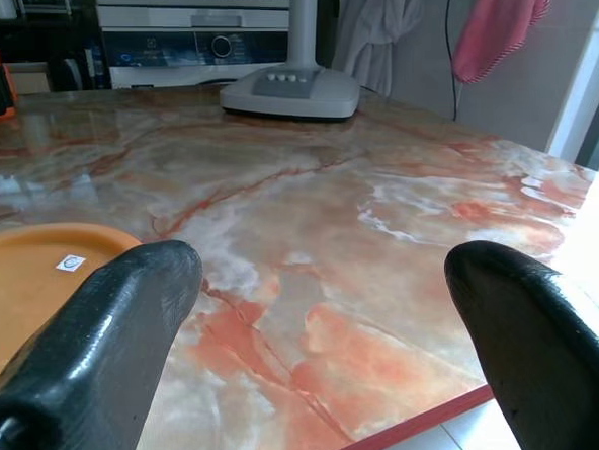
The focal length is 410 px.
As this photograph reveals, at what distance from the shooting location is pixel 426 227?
39.1 centimetres

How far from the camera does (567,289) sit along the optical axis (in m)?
0.072

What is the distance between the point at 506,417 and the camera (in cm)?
8.2

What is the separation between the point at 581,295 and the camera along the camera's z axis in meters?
0.070

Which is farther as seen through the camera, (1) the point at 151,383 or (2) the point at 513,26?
(2) the point at 513,26

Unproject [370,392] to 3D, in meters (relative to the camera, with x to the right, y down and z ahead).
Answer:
(0.039, 0.092, 0.225)

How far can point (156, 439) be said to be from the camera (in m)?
0.195

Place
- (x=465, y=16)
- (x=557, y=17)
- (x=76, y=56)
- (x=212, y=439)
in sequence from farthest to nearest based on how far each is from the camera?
(x=76, y=56)
(x=465, y=16)
(x=557, y=17)
(x=212, y=439)

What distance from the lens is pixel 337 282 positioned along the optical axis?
1.014 feet

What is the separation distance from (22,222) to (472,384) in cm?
38.2

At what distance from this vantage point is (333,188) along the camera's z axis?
46.0 centimetres

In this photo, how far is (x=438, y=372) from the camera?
23.9 centimetres

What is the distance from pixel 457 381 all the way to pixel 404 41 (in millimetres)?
944

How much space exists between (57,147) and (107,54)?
578 mm

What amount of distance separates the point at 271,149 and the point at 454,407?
1.350ft

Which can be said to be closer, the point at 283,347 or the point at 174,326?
the point at 174,326

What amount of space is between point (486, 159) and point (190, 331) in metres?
0.472

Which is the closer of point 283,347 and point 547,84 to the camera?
point 283,347

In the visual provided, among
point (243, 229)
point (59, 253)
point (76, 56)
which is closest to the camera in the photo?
point (59, 253)

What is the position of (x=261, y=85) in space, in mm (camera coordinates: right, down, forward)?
(-65, -239, 697)

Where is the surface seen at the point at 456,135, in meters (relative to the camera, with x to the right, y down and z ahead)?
(0.252, -0.144, 0.657)

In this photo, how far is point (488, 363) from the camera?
88mm

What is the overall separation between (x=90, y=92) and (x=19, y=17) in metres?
0.423
